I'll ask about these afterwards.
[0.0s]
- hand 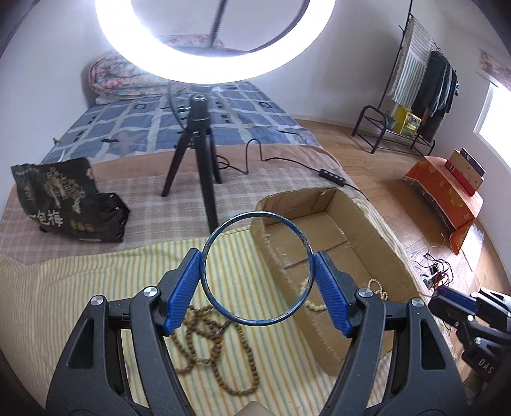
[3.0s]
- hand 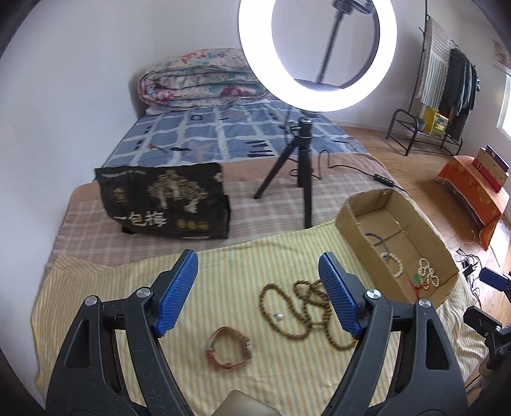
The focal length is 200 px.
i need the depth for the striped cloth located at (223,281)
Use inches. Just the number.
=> 11.0
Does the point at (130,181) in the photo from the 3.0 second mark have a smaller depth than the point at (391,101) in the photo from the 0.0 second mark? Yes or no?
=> yes
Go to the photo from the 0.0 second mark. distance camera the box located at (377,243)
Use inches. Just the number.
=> 10.5
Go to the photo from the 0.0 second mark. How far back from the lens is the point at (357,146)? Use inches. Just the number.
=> 61.0
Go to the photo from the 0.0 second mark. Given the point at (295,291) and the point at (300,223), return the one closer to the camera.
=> point at (295,291)
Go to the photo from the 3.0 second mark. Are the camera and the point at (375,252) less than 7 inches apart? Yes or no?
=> no
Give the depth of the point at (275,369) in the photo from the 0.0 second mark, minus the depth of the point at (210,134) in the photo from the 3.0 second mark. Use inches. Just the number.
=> -20.1
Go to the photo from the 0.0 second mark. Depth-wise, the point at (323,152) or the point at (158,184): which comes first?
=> point at (158,184)
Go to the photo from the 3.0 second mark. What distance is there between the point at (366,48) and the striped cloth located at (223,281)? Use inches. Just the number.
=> 79.1
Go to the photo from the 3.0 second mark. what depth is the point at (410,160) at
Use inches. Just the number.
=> 53.7
